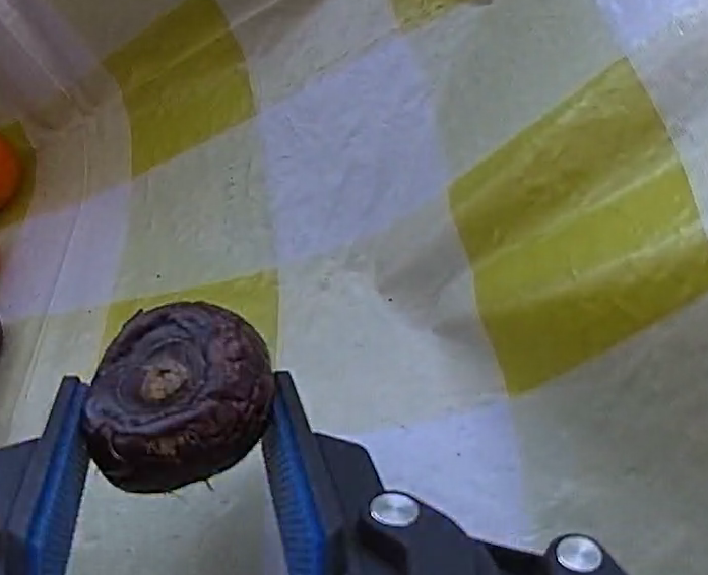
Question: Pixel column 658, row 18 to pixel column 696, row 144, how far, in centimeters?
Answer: Straight line: 3.2 cm.

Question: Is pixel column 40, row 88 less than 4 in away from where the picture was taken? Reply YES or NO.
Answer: NO

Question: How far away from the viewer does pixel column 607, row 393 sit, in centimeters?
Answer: It's about 11.9 cm away.

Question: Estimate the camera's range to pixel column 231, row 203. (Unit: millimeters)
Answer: 198 mm or so.

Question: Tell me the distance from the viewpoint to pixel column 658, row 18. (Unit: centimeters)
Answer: The camera is 11.8 cm from pixel column 658, row 18.

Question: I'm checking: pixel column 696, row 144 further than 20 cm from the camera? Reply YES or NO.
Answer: NO

